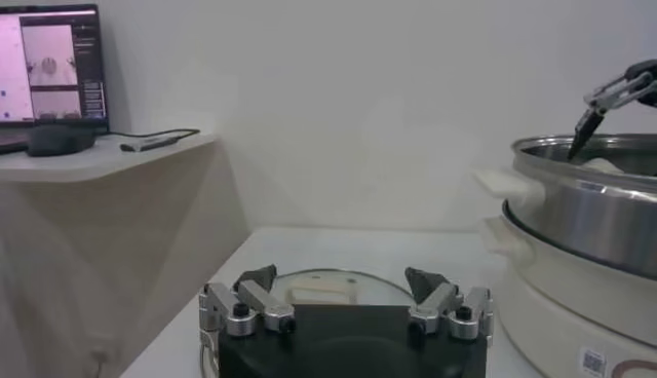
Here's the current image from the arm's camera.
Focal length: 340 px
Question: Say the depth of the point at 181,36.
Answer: 67.6 centimetres

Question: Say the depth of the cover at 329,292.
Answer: 38.7 centimetres

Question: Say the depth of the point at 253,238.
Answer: 68.6 centimetres

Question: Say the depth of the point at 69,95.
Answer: 70.2 centimetres

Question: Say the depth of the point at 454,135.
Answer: 64.3 centimetres

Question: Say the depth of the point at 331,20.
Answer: 62.4 centimetres

